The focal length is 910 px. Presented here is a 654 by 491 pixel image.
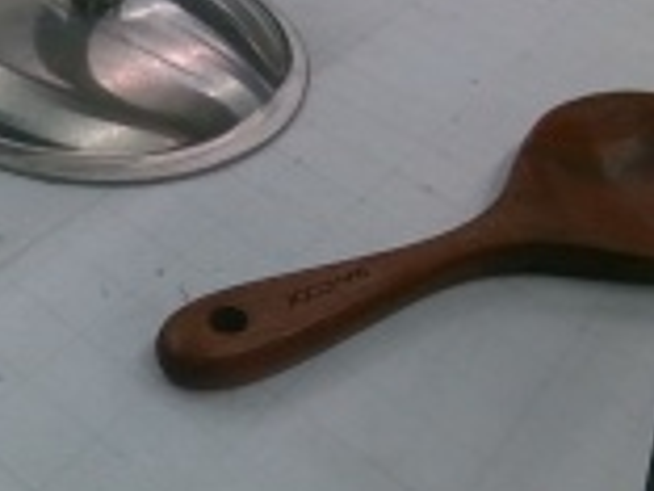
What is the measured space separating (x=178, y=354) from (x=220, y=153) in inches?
3.45

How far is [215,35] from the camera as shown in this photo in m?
0.33

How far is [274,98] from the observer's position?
30.7cm

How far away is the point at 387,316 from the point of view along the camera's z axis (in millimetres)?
248

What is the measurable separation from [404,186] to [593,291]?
2.43 inches

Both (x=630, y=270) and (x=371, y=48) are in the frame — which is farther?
(x=371, y=48)

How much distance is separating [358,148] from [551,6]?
0.467ft

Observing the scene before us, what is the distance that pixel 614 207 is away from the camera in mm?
291

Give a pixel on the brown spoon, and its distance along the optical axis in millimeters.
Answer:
(496,241), 262 millimeters

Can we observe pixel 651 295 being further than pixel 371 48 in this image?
No

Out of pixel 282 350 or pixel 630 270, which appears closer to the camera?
pixel 282 350

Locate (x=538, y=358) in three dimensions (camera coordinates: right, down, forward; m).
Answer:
(0.054, 0.030, 0.252)

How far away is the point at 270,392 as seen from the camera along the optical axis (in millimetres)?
221

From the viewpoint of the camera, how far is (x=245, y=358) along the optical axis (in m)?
0.21

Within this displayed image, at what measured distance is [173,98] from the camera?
295mm

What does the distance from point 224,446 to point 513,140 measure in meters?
0.17

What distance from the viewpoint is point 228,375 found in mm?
215

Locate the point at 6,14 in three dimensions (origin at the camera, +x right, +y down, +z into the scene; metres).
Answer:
(-0.111, -0.080, 0.305)
